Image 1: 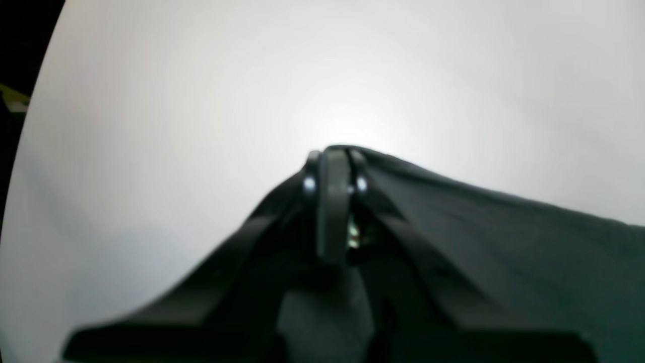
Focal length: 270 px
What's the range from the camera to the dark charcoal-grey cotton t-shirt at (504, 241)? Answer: 18.1 cm.
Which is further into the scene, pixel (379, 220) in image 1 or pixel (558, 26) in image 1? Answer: Pixel (558, 26) in image 1.
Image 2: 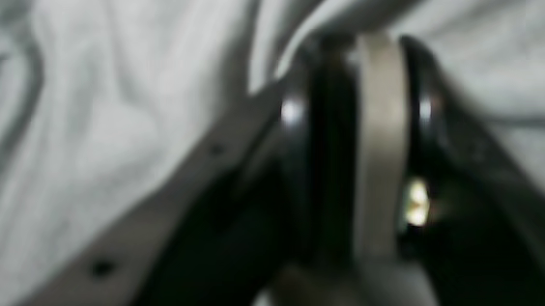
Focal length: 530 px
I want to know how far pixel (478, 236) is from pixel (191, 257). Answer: 4.0 cm.
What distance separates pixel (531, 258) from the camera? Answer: 6.2 cm.
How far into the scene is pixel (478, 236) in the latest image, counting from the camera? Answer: 7.4 cm.
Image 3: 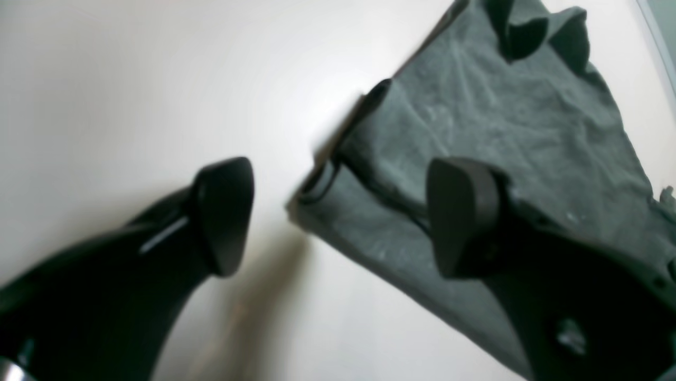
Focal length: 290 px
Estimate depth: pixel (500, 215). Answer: 6.8 cm.
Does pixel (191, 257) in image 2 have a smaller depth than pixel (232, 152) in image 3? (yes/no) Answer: Yes.
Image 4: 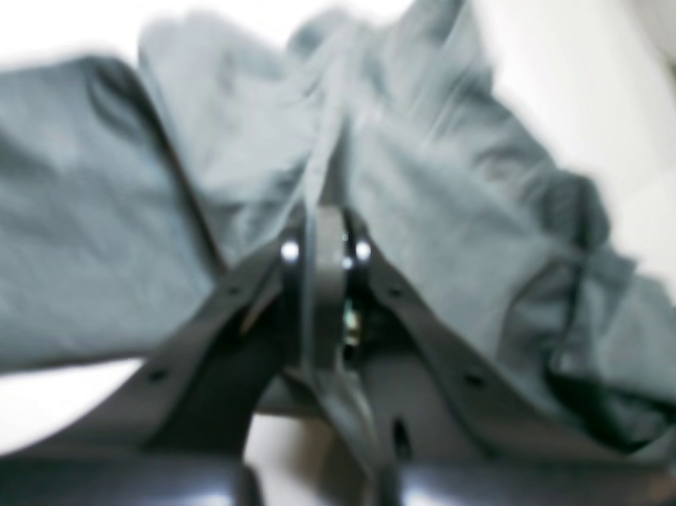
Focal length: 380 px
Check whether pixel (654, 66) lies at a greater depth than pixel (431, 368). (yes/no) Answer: Yes.
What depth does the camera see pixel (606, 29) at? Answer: 43.1 cm.
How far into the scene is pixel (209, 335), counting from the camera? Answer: 7.0 cm.
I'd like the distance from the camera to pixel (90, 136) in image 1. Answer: 23.3 cm.
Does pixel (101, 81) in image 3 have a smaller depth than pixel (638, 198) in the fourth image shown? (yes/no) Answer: Yes.
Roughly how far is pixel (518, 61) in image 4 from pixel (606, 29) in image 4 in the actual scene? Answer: 19.1 cm.
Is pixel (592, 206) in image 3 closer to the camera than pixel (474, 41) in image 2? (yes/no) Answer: No.
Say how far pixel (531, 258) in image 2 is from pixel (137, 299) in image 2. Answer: 4.6 cm.
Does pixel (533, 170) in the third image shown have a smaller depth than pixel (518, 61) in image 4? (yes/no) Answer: Yes.
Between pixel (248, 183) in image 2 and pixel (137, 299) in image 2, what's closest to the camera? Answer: Pixel (137, 299) in image 2.
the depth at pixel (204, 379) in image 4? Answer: 6.3 cm.
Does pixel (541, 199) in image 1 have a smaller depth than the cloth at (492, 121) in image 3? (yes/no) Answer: Yes.
